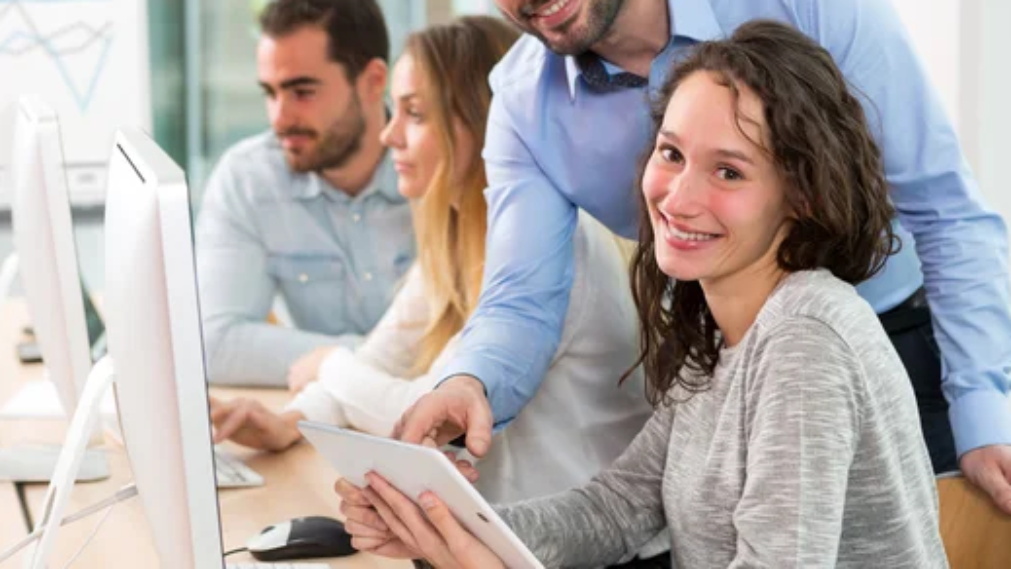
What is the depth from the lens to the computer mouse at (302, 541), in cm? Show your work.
Edge pixels: (247, 546), (351, 540)
True size parallel to the image plane: about 12.0 cm
Size in the image = sqrt((351 - 247)^2 + (546 - 540)^2) = 104 px
Focal length: about 1450 px
Distance = focal length * true size / size in the image = 1450 * 12.0 / 104 = 167.3 cm
